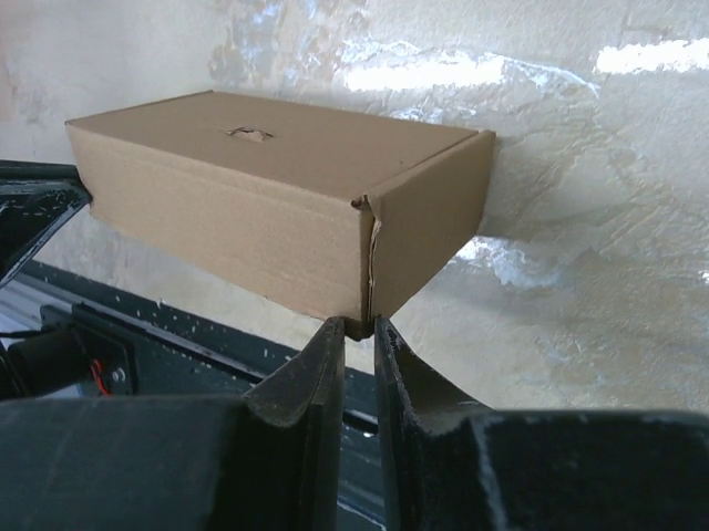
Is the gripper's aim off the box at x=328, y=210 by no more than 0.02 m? No.
